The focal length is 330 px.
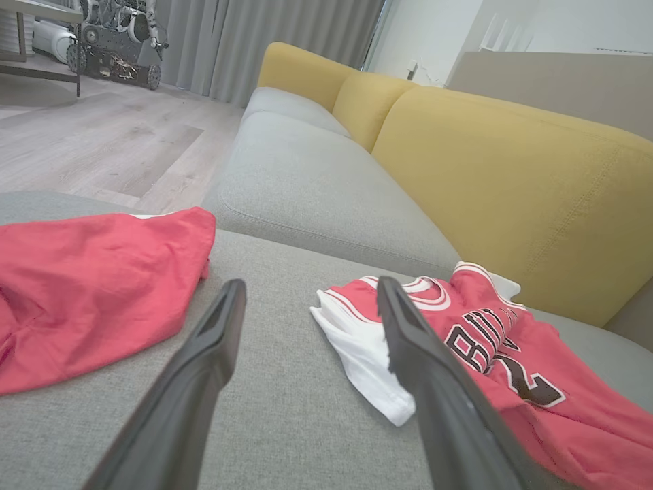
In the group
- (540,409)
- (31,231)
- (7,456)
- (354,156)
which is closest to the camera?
(7,456)

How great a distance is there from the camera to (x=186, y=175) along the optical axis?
1454 millimetres

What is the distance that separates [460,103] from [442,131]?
107 millimetres

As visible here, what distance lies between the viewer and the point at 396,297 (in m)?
0.094

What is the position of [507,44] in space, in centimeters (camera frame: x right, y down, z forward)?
(87.2, -96.6, 165.0)

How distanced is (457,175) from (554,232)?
0.341 metres

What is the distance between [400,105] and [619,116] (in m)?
0.763

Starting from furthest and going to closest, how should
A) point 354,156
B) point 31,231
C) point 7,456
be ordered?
point 354,156
point 31,231
point 7,456

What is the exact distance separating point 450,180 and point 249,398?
2.839 feet

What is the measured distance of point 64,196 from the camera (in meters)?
0.394

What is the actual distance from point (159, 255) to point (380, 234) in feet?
1.508

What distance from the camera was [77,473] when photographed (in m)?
0.149

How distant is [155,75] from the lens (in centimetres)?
275.4

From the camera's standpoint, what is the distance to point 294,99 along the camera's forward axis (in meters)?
2.268

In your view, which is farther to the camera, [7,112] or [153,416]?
[7,112]

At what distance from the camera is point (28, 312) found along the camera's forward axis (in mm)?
191

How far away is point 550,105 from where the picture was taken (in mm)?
1094

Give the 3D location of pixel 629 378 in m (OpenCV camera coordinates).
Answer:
(0.397, 0.175, 0.430)

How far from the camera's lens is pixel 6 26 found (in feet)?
7.089

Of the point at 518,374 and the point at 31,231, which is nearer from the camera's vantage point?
the point at 31,231

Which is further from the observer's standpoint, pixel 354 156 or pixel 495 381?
pixel 354 156

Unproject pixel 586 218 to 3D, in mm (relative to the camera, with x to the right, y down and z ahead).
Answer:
(456, -47, 597)

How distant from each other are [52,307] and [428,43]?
93.77 inches
